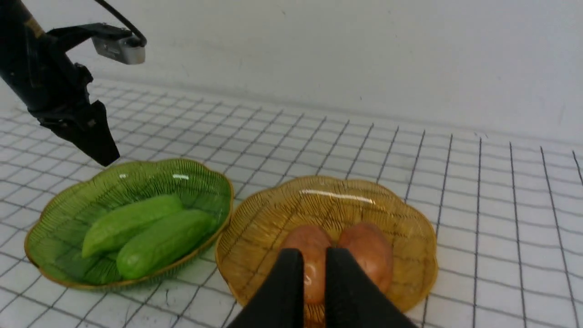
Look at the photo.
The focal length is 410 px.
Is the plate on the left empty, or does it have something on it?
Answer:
It has items on it
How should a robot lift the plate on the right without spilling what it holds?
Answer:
Grip it firmly by the rim and keep it level while lifting slowly.
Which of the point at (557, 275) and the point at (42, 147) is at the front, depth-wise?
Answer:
the point at (557, 275)
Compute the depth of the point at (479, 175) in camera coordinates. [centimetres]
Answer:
64.1 centimetres
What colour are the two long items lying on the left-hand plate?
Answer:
The two long items are green.
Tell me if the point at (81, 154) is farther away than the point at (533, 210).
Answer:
yes
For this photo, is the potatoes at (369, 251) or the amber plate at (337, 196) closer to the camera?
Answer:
the potatoes
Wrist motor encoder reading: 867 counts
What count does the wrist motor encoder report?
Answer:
867 counts
